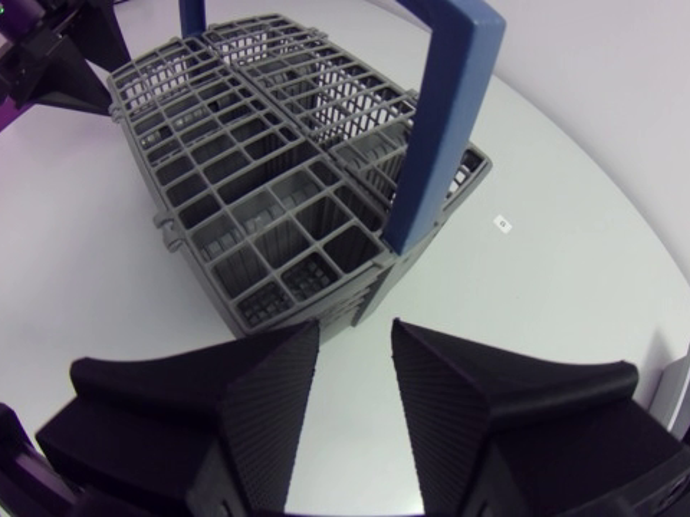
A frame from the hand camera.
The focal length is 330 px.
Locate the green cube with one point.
This image doesn't seem to have a green cube in it.
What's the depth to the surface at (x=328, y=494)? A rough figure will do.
About 175mm
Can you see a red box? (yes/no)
No
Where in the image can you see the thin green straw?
There isn't a thin green straw in this view.
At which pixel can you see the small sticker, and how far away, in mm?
(x=502, y=223), 292mm
